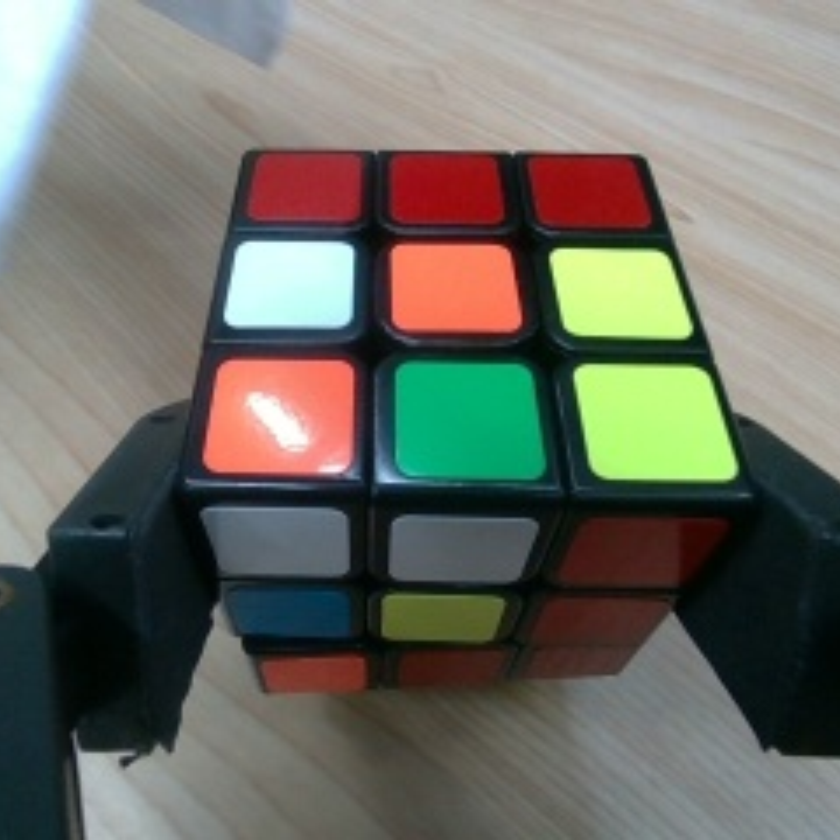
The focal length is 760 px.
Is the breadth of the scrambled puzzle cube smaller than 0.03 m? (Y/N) N
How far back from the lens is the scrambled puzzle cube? The image puts the scrambled puzzle cube at a depth of 0.066 m.
